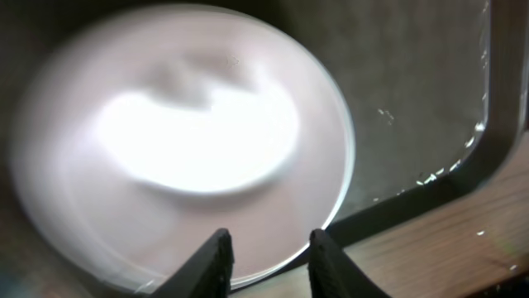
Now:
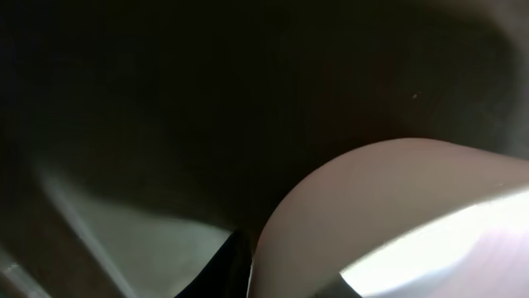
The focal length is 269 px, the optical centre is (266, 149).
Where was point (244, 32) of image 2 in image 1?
out of view
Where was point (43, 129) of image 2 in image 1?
out of view
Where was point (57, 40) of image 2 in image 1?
out of view
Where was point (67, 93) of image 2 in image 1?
out of view
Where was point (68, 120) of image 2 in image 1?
out of view
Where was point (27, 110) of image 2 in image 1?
out of view
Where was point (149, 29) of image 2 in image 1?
out of view
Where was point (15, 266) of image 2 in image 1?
out of view
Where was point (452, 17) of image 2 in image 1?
out of view
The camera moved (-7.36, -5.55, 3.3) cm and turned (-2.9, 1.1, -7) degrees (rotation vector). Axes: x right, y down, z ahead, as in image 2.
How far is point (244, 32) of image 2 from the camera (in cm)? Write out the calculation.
Same point in image 1: out of view, so can't triangulate
Depth ~ 7.3 cm
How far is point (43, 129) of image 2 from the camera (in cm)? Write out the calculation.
Same point in image 1: out of view, so can't triangulate
Depth ~ 7.6 cm
